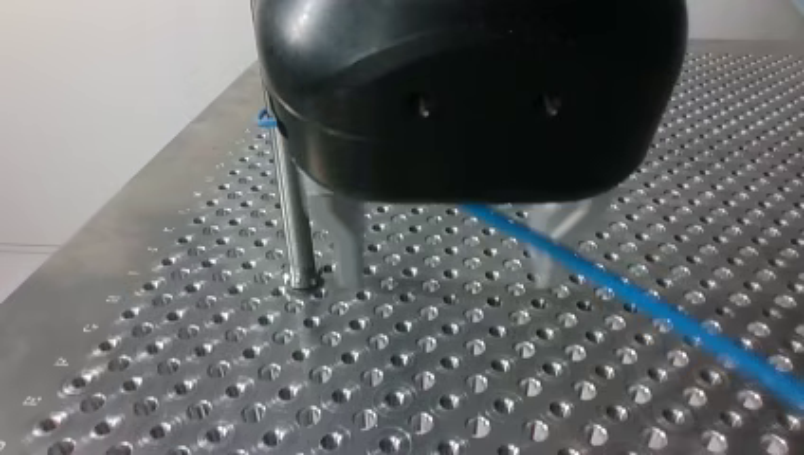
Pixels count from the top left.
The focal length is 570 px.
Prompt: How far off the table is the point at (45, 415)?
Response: 0 mm

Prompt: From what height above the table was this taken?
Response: 166 mm

